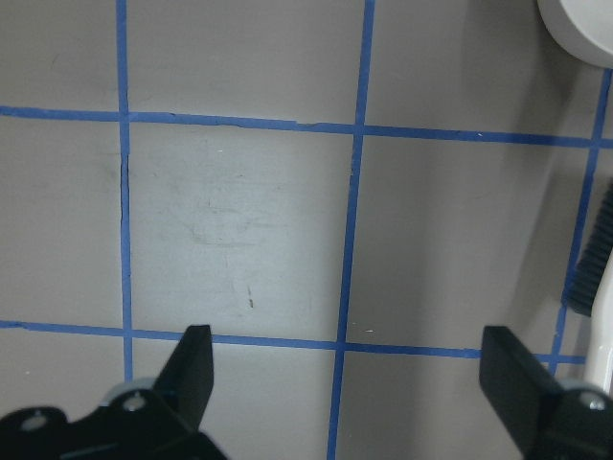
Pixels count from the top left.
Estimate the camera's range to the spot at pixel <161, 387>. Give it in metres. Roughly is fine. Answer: 0.11
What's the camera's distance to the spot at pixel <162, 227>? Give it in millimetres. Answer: 477
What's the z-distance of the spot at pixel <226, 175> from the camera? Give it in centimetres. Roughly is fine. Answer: 47
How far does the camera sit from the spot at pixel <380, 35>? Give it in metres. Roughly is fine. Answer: 0.44
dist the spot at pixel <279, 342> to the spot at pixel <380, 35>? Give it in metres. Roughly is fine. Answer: 0.34
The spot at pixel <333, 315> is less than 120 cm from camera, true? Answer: yes
